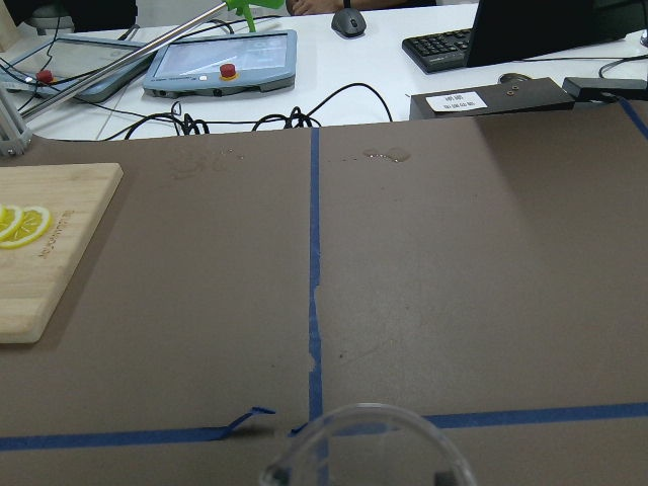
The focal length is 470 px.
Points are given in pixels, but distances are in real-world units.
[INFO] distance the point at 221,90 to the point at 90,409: 66.9 cm
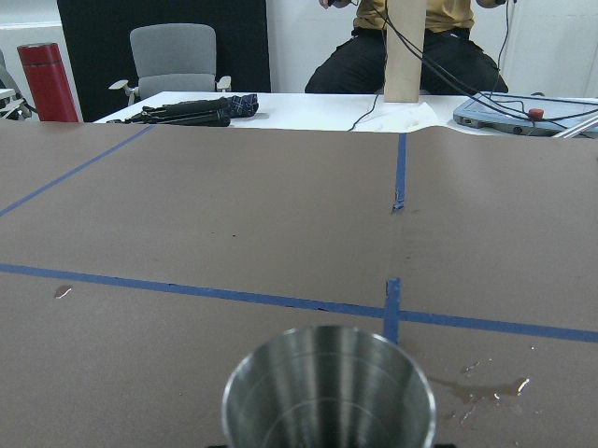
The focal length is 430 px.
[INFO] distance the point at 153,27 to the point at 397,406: 243.1 cm
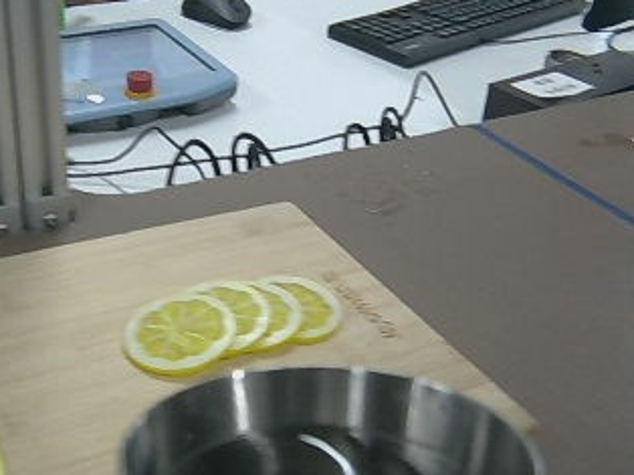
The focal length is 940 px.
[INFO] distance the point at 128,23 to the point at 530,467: 110.4 cm
